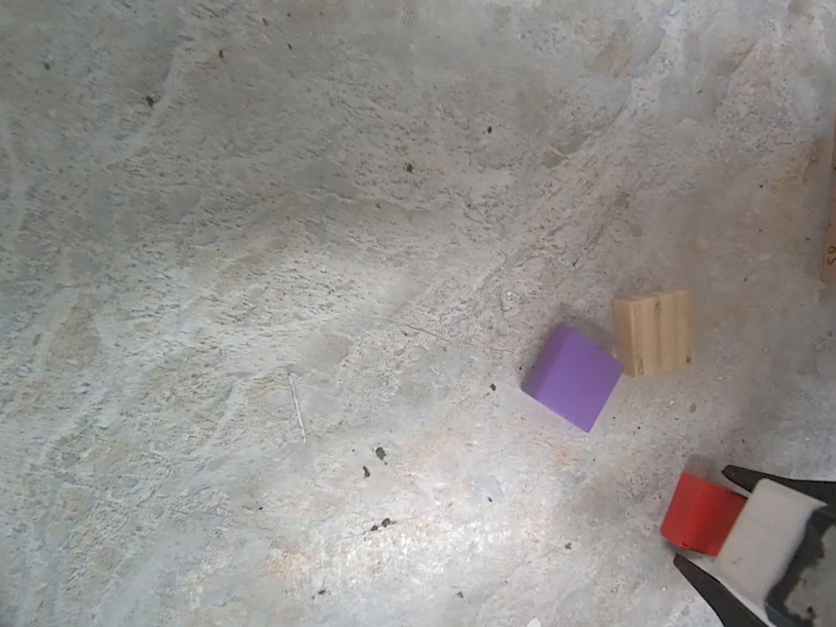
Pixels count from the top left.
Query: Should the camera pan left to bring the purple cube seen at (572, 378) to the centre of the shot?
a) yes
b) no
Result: b
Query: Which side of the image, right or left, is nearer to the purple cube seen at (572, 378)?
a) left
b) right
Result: b
